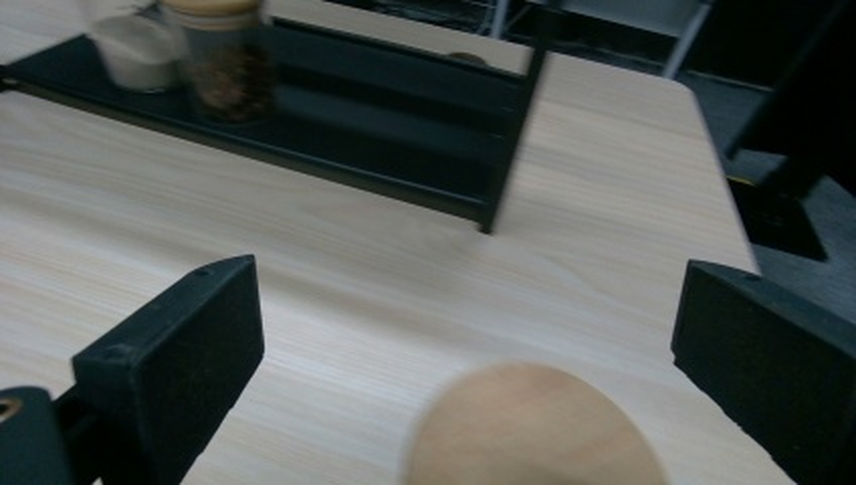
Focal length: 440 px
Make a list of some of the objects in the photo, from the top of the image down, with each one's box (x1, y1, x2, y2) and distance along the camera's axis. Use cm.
- glass jar with lid: [164, 0, 275, 123], 29.7 cm
- glass of white powder: [79, 0, 180, 93], 31.6 cm
- black metal rack: [2, 8, 561, 232], 34.3 cm

